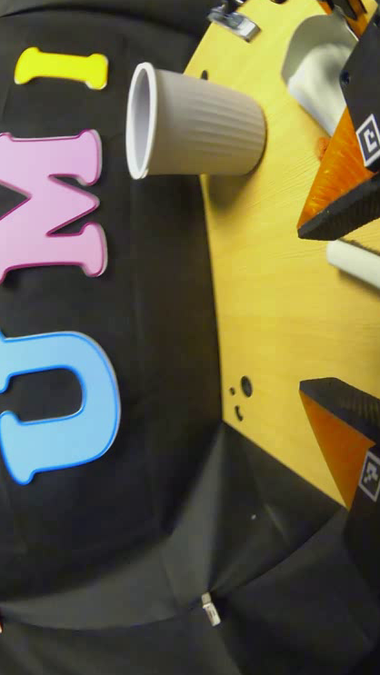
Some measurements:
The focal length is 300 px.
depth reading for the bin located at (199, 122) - 35 cm
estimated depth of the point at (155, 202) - 56 cm
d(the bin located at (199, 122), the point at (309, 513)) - 83 cm
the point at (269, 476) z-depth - 65 cm
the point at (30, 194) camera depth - 42 cm
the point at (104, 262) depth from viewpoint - 51 cm
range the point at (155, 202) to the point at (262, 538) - 81 cm
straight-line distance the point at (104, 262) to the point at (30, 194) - 22 cm
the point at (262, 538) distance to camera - 55 cm
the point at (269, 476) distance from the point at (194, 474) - 22 cm
